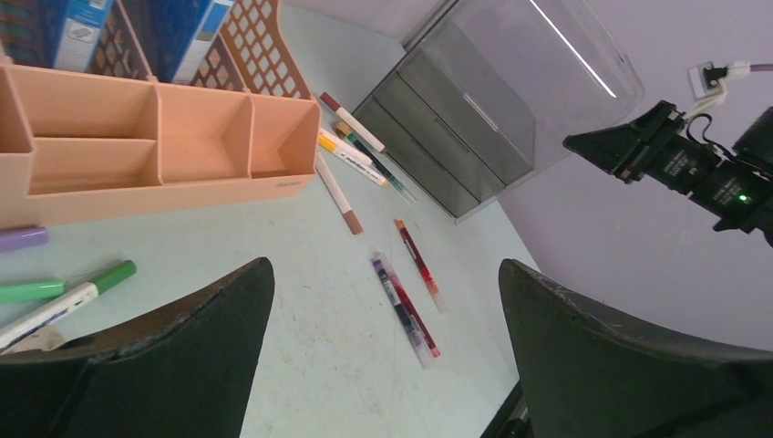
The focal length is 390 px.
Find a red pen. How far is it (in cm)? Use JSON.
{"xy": [433, 289], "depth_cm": 53.1}
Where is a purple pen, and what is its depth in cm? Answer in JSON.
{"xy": [17, 239], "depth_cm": 25.4}
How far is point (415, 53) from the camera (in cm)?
51.0
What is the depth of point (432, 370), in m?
0.462
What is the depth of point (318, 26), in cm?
68.5
